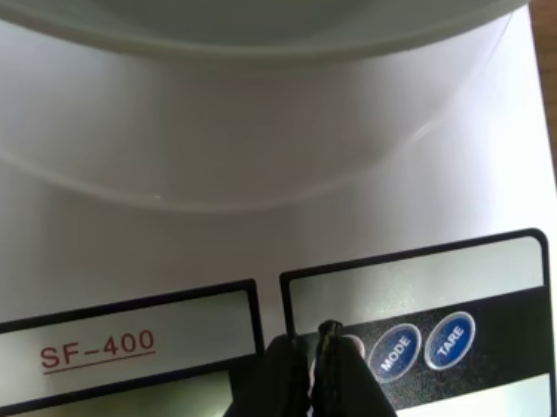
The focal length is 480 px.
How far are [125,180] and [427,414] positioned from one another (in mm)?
90

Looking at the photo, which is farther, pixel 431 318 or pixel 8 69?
pixel 431 318

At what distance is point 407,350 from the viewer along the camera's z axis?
114mm

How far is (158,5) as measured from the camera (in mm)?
92

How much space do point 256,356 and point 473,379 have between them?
0.055 m

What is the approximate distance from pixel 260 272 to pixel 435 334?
4.6 cm

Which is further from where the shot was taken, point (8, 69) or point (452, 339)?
point (452, 339)

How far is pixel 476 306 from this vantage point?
0.379 ft

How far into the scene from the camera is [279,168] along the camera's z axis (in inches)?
4.11

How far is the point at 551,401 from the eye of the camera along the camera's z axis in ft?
0.399

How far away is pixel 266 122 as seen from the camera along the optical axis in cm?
10.1

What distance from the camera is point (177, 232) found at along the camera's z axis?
104mm

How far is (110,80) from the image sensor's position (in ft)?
0.294

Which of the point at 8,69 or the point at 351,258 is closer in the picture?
the point at 8,69

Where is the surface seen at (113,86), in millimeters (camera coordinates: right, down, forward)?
(-30, -22, 90)

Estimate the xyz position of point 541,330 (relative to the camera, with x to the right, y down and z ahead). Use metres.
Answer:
(0.067, 0.031, 0.119)

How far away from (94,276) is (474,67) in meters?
0.098

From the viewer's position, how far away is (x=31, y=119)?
0.090 m

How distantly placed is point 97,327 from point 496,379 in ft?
0.314

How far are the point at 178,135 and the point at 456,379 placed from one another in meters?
0.088

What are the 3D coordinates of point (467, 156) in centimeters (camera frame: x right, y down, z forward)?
(4.5, -1.2, 11.2)
